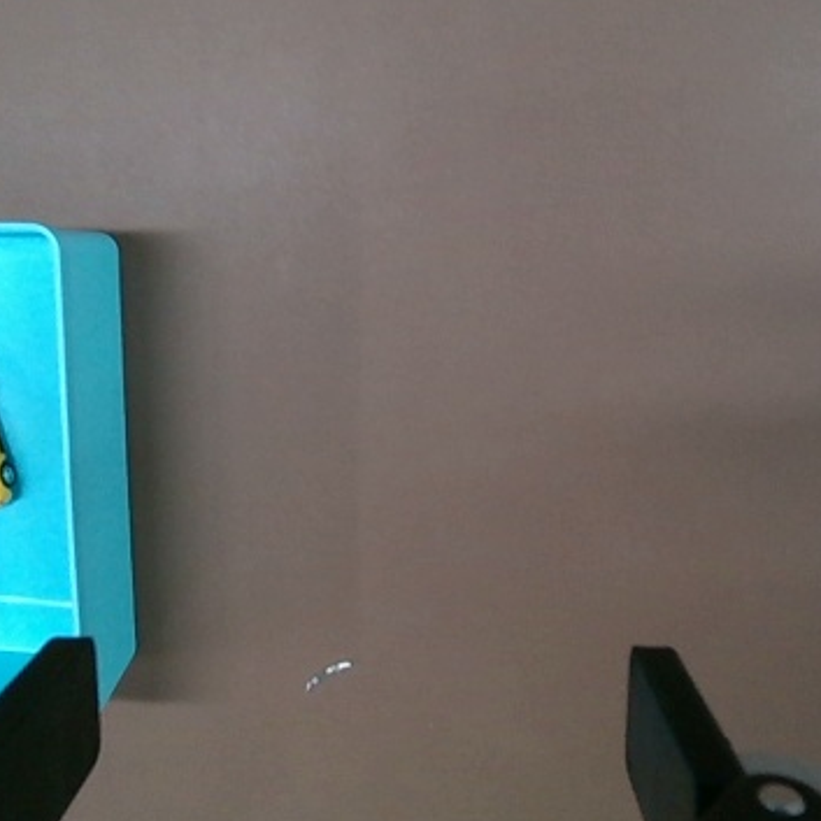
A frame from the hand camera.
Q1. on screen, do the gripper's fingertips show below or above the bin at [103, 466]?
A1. below

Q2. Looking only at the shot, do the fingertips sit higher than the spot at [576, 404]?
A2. no

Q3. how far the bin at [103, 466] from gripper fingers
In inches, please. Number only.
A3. 18

